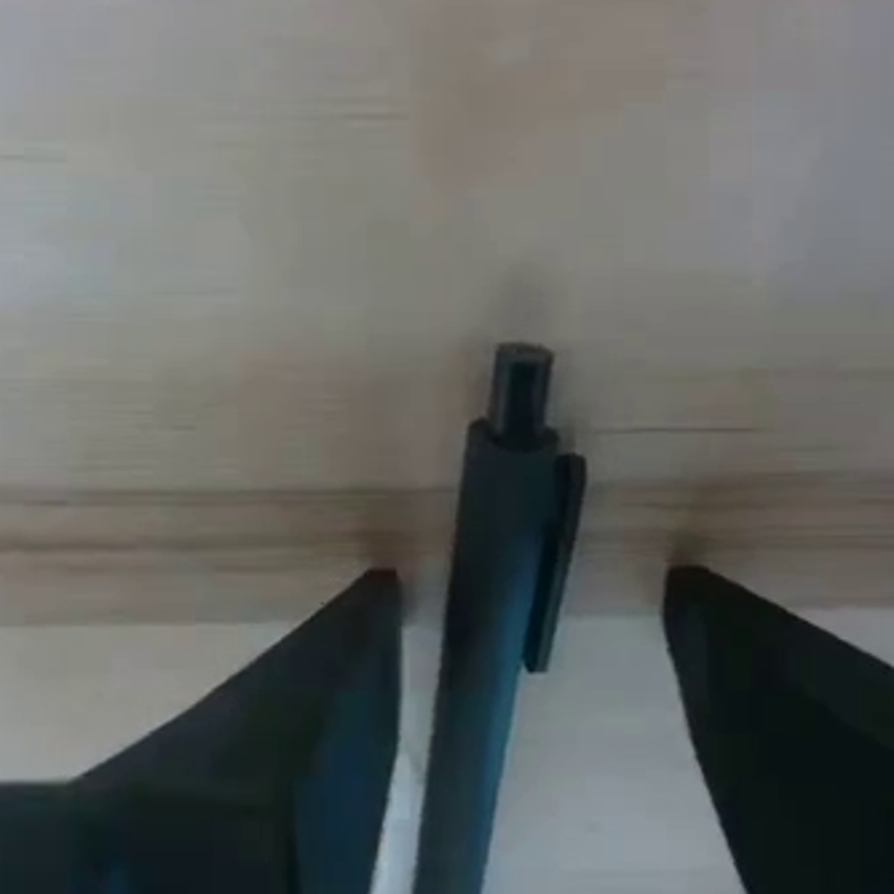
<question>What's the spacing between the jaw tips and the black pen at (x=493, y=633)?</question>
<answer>~1.6 cm</answer>
